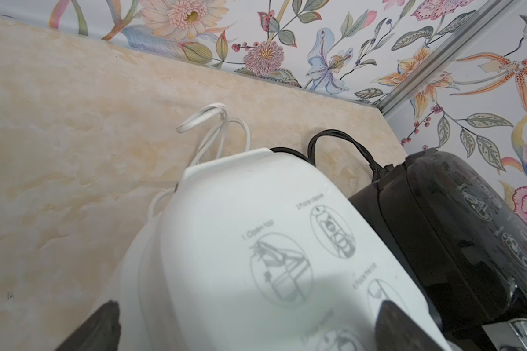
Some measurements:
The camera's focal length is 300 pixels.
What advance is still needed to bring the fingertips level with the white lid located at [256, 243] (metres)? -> 0.010 metres
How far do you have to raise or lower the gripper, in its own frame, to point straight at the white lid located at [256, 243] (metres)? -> 0.021 metres up
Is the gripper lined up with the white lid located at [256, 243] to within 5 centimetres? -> yep
